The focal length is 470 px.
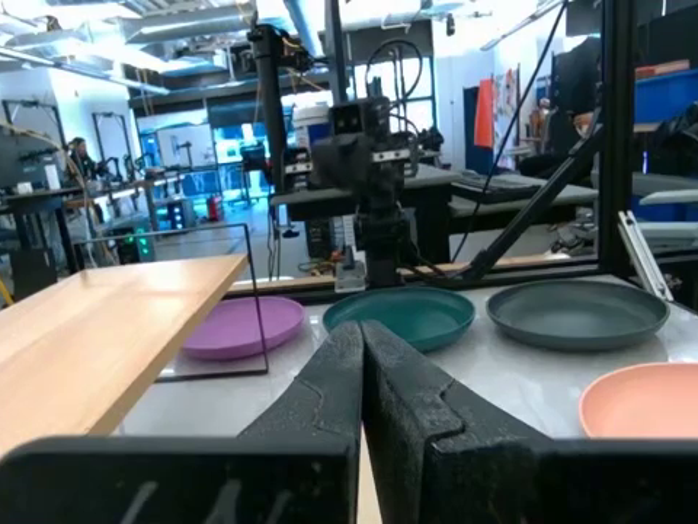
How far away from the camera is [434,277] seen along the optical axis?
80.6 cm

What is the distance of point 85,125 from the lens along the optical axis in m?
4.925

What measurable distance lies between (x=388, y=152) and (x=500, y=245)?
0.301 m

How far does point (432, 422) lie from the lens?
0.203ft

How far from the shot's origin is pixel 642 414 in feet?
1.373

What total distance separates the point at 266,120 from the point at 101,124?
4.566 metres

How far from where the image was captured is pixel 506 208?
1.136 m

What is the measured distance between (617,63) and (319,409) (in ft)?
2.639

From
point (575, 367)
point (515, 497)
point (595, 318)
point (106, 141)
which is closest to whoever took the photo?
point (515, 497)

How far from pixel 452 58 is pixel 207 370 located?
5.429 meters

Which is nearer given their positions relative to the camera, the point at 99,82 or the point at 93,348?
the point at 93,348

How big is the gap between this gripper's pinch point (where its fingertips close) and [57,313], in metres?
0.373

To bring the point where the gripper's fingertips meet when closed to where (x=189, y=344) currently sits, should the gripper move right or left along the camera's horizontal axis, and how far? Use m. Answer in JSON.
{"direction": "left", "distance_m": 0.224}

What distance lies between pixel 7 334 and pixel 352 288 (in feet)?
1.715

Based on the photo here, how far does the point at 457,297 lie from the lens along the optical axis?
2.200 feet

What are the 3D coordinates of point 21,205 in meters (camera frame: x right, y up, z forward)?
(-2.475, 0.423, 3.357)

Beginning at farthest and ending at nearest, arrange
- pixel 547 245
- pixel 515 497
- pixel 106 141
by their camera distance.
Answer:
pixel 106 141, pixel 547 245, pixel 515 497

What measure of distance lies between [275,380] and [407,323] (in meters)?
0.205

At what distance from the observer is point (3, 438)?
0.214 meters

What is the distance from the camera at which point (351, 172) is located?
56.7 centimetres

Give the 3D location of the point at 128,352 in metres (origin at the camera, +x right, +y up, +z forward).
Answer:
(-0.143, -0.059, 0.294)

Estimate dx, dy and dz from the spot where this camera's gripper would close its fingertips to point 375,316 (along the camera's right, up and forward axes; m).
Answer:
(0.036, -0.060, 0.583)

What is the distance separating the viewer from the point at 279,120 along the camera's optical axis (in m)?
1.154

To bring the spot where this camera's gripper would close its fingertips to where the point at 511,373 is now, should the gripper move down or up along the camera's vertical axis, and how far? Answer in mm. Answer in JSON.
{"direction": "down", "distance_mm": 98}

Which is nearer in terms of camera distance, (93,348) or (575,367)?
(93,348)

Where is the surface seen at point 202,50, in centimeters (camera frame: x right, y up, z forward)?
(-157.9, 228.2, 496.7)
